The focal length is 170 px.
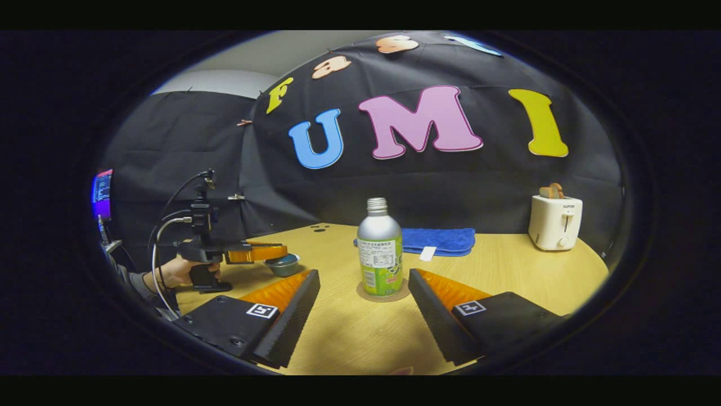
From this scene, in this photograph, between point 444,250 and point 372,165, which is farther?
point 372,165

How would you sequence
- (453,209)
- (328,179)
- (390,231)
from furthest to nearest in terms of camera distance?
(328,179) > (453,209) > (390,231)

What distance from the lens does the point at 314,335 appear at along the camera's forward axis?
16.6 centimetres

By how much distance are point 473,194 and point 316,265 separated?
1.765 ft

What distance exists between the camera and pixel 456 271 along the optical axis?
0.970 ft

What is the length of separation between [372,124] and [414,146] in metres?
0.177

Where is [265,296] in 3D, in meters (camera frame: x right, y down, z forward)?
(-0.065, 0.062, 0.088)

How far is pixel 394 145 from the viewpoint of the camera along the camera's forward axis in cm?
52.9

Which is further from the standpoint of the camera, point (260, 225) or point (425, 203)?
point (260, 225)

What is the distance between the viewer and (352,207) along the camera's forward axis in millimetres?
723

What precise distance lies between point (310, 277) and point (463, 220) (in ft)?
1.812

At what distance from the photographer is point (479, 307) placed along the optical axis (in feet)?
0.202

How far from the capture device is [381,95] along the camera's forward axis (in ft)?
1.480

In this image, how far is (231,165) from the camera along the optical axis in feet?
2.065

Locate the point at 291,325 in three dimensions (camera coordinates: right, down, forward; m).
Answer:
(-0.038, 0.068, 0.068)

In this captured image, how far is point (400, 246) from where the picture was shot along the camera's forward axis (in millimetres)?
241

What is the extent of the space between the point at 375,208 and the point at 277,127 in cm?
80.9
